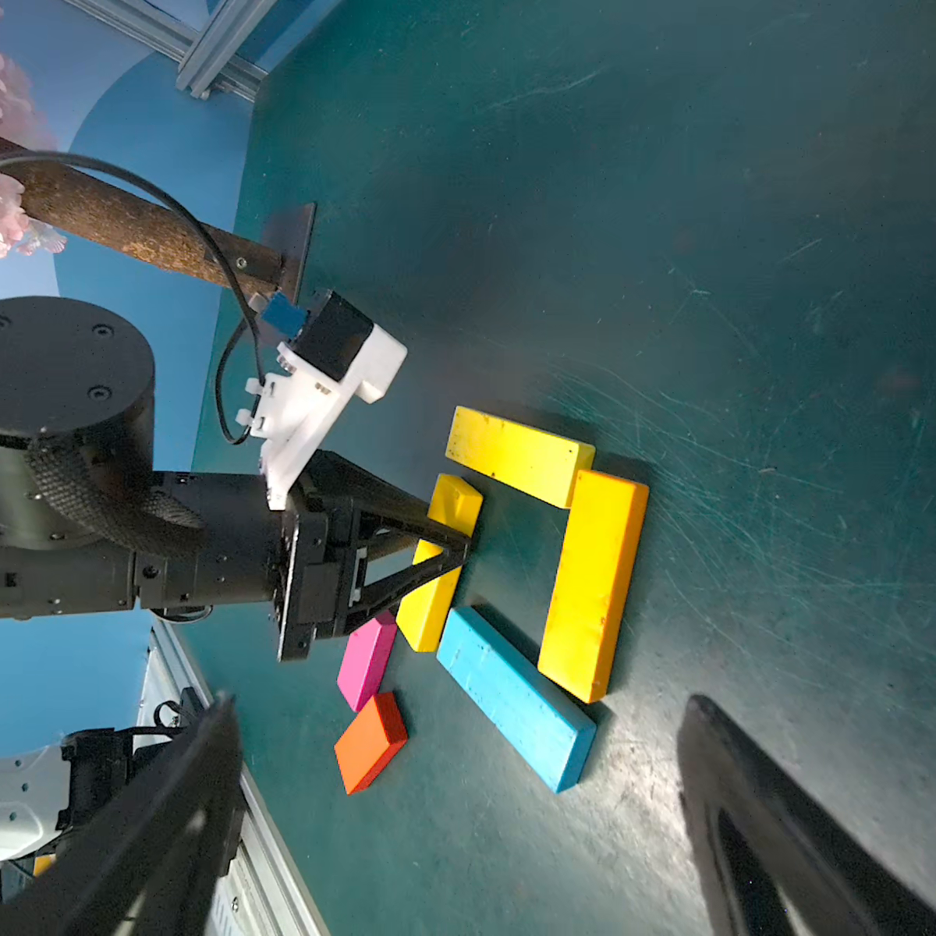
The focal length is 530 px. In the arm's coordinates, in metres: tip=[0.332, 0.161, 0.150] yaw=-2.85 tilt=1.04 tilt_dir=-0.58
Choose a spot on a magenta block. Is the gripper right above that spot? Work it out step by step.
Magenta block: at (350, 677)
Spot straight below the gripper: (746, 676)
Error right in the picture: about -0.246 m
Error up in the picture: about -0.024 m
Picture right, in the arm's axes = (cos(yaw), sin(yaw)) = (cos(-2.85), sin(-2.85)) = (-0.958, -0.287)
Picture up, in the arm's axes = (-sin(yaw), cos(yaw)) = (0.287, -0.958)
Move = error right * picture right + error up * picture up = -0.246 * (-0.958, -0.287) + (-0.024) * (0.287, -0.958) = (0.229, 0.094) m
Goal = tip + move = (0.332, 0.161) + (0.229, 0.094) = (0.561, 0.255) m
Distance to move = sqrt(0.229^2 + 0.094^2) = 0.248 m
Lined up (within 0.02 m)? 0.248 >= 0.02, so no
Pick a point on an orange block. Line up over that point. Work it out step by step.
Orange block: at (377, 735)
Spot straight below the gripper: (746, 676)
Error right in the picture: about -0.213 m
Error up in the picture: about -0.052 m
Picture right, in the arm's axes = (cos(yaw), sin(yaw)) = (cos(-2.85), sin(-2.85)) = (-0.958, -0.287)
Picture up, in the arm's axes = (-sin(yaw), cos(yaw)) = (0.287, -0.958)
Move = error right * picture right + error up * picture up = -0.213 * (-0.958, -0.287) + (-0.052) * (0.287, -0.958) = (0.189, 0.111) m
Goal = tip + move = (0.332, 0.161) + (0.189, 0.111) = (0.521, 0.272) m
Distance to move = sqrt(0.189^2 + 0.111^2) = 0.219 m
Lined up before the move (within 0.02 m)? 0.219 >= 0.02, so no
